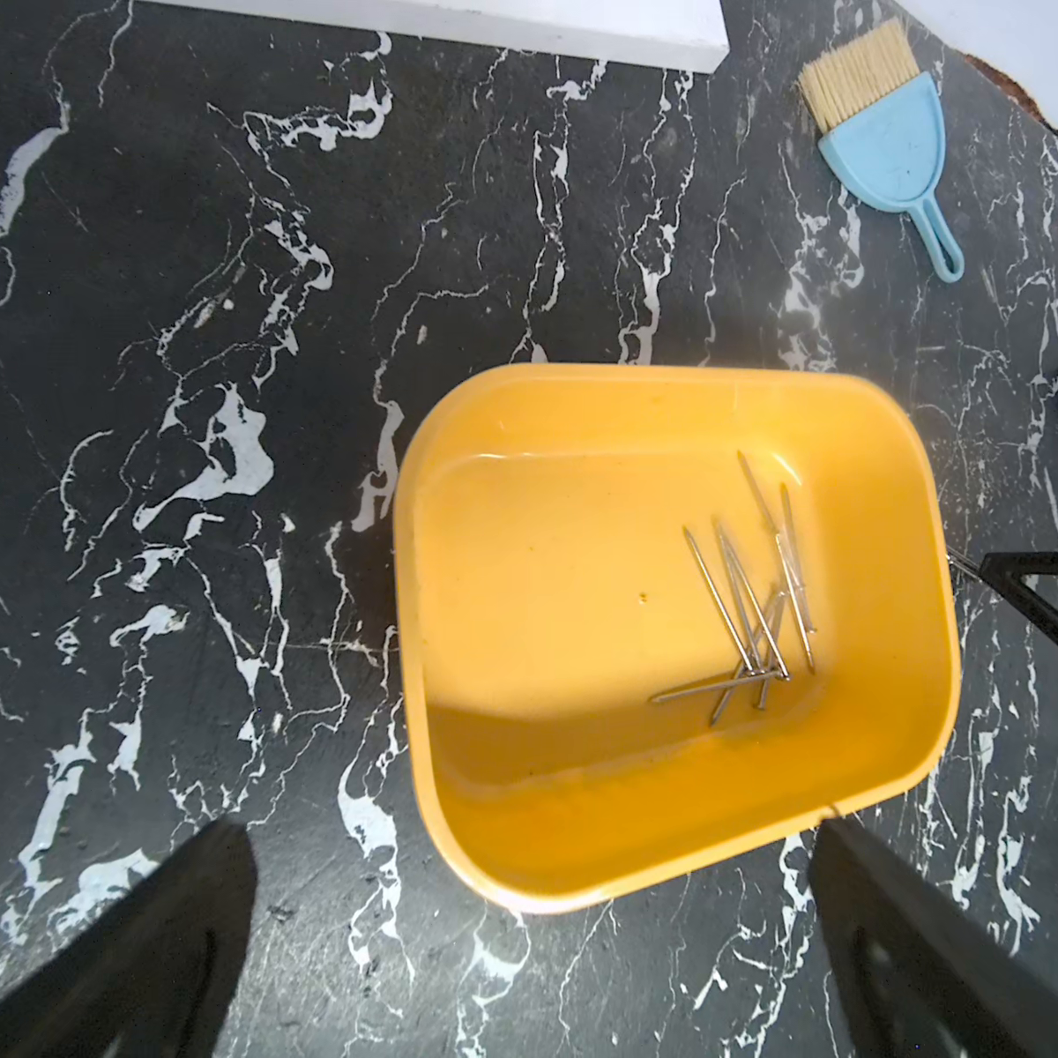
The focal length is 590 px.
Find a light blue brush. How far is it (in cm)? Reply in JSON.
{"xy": [875, 104], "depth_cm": 36.9}
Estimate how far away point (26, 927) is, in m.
0.18
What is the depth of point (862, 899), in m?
0.08
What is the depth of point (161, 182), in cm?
21.9
